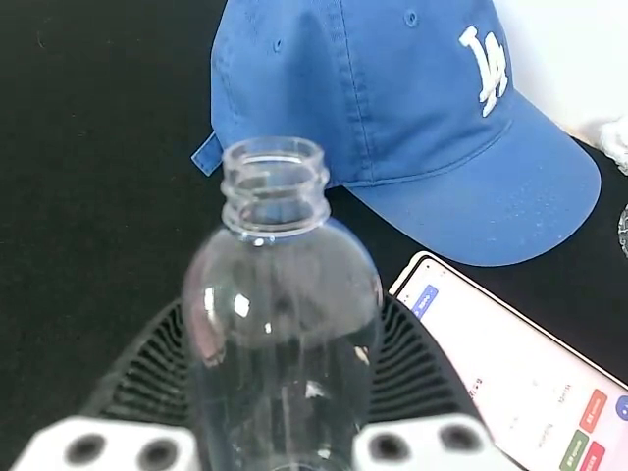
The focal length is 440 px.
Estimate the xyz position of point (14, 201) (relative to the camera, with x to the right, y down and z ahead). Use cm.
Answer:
(-19.5, -2.2, 28.2)

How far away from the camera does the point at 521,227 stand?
0.952ft

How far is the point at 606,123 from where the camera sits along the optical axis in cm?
32.7

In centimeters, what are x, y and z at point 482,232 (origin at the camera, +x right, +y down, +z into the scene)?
(10.4, -0.3, 28.7)

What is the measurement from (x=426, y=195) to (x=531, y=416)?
0.143 meters

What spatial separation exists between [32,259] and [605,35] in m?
0.425

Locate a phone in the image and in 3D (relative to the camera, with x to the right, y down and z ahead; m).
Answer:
(520, 377), at (0.112, 0.079, 0.249)

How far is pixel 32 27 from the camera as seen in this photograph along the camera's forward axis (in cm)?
34.7

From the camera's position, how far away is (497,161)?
0.307 m

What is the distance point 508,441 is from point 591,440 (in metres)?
0.047

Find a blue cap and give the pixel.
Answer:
(392, 129)

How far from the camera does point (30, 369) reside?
242mm

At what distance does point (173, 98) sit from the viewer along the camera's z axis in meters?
0.318

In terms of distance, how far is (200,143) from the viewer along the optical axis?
303mm

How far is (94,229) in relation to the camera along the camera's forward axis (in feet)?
0.904

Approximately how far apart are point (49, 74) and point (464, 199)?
31.2 centimetres
